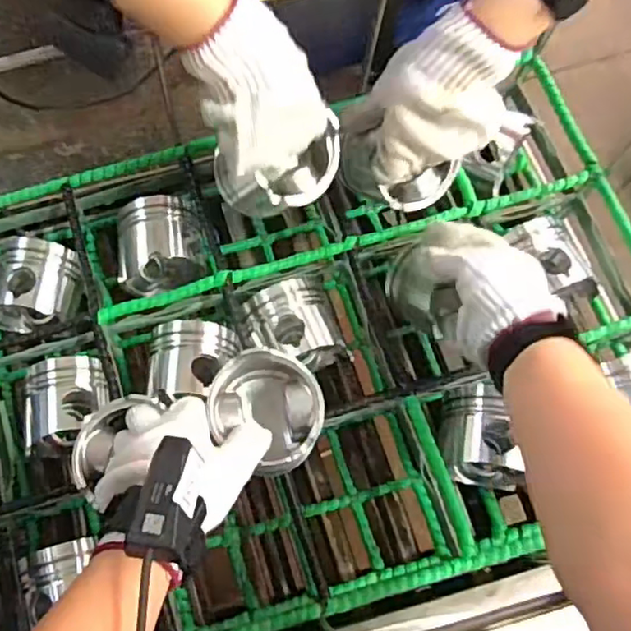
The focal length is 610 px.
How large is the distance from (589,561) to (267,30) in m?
0.396

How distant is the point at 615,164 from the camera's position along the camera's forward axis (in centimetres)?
180.2

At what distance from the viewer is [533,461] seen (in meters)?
0.407

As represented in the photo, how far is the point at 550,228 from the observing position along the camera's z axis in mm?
666

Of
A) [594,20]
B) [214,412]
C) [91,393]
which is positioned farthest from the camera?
[594,20]

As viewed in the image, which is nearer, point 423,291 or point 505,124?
point 423,291

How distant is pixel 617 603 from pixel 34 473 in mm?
534

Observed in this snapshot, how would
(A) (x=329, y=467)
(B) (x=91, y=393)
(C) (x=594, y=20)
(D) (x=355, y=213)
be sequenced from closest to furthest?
(B) (x=91, y=393) < (A) (x=329, y=467) < (D) (x=355, y=213) < (C) (x=594, y=20)

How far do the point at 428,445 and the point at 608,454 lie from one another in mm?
207

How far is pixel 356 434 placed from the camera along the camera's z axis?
671 millimetres

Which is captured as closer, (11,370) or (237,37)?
(237,37)

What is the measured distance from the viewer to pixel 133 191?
2.211 ft

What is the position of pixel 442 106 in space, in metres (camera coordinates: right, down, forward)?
(0.094, -0.160, 0.500)

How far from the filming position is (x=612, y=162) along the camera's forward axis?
1.827 metres

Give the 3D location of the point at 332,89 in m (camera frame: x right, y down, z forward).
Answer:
(0.015, -0.288, 0.809)

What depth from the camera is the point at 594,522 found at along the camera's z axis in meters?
0.356

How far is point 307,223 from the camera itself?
2.353ft

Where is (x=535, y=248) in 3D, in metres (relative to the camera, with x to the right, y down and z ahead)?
(0.215, -0.065, 0.661)

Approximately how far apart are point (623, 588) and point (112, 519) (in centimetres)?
28.6

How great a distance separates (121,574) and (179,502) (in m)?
0.057

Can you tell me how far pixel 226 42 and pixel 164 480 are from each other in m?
0.292

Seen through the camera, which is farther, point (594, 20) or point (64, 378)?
point (594, 20)

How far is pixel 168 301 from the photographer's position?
0.587 meters
